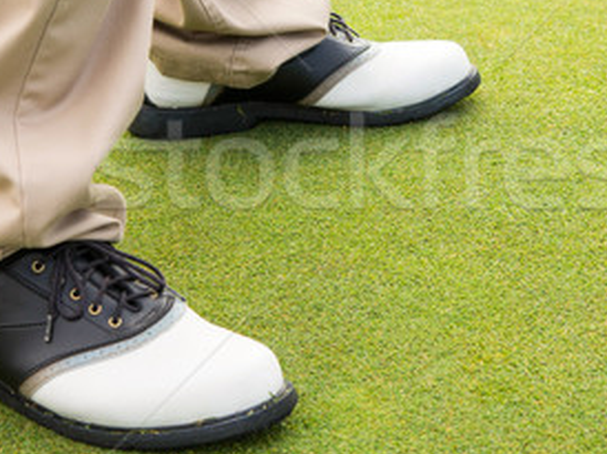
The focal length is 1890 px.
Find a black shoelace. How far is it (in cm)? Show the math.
Pixel: (98, 282)
Opposite edges: (52, 284), (165, 277)
Size in pixels = sqrt((165 - 52)**2 + (284 - 277)**2) = 113 px
True size ~ 7.9 cm
Distance from the camera = focal length * true size / size in pixels = 1890 * 7.9 / 113 = 132.1 cm
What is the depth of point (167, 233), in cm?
151.1
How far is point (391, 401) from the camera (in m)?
1.298
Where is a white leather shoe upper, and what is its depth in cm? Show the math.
Pixel: (357, 80)
Opposite edges: (147, 96), (472, 67)
Size in pixels = sqrt((472 - 147)**2 + (96 - 67)**2) = 326 px
True size ~ 29.0 cm
Distance from the camera = focal length * true size / size in pixels = 1890 * 29.0 / 326 = 168.1 cm
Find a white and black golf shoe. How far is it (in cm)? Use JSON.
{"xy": [94, 353], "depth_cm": 129.9}
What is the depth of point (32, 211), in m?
1.268
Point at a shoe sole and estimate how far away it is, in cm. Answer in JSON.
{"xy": [76, 430], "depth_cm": 127.4}
